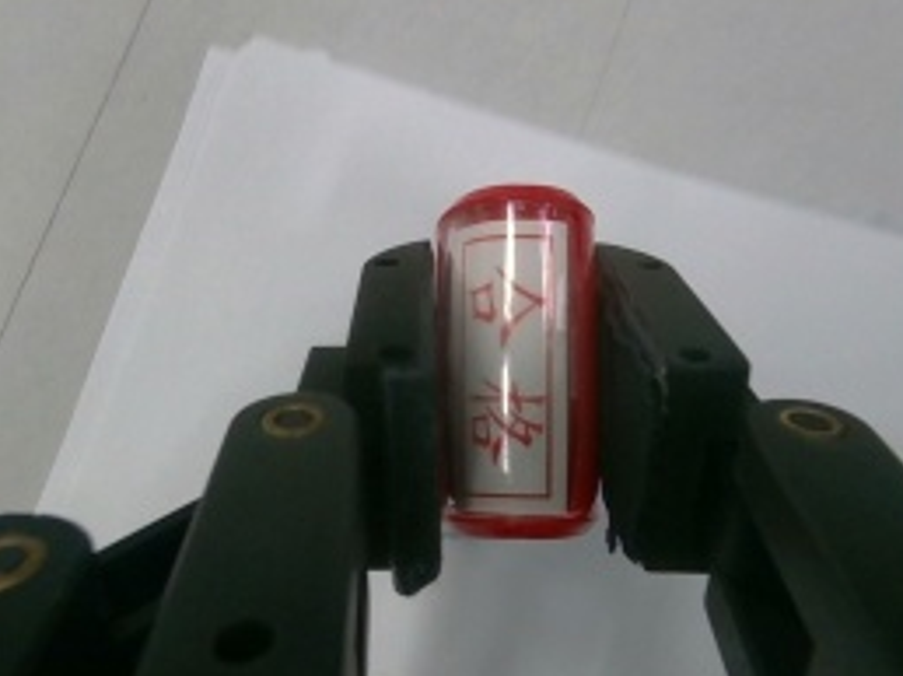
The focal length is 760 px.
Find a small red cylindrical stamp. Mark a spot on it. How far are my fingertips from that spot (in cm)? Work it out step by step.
Where the fingertips would meet: pixel (492, 349), depth ~ 10.8 cm
Small red cylindrical stamp: pixel (516, 292), depth ~ 10.2 cm
Ahead = object depth - fingertip depth = 10.2 - 10.8 = -0.6 cm
Right of the fingertips ~ 0.3 cm
Down from the fingertips ~ -0.7 cm
Straight-line distance = sqrt(ahead**2 + right**2 + down**2) = sqrt((-0.6)**2 + 0.3**2 + (-0.7)**2) = 1.0 cm
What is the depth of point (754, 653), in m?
0.076
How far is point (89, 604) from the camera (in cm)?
6.2
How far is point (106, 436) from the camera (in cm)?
14.1
